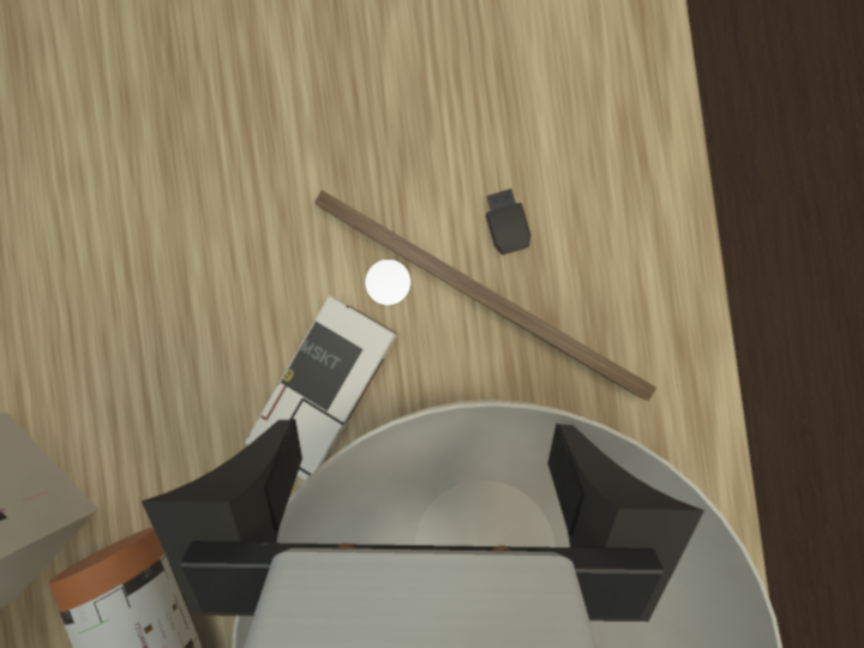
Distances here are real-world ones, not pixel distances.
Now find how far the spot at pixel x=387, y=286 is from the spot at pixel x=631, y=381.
14.1 centimetres
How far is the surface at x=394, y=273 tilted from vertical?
90 deg
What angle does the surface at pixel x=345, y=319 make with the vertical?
90 deg
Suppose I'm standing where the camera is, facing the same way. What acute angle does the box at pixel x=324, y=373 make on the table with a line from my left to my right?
60 deg
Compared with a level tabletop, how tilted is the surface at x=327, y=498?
63 deg
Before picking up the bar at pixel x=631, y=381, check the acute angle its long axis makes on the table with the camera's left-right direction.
31 deg
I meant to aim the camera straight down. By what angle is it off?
4 deg
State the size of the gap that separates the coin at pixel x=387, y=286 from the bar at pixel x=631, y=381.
0.4 centimetres
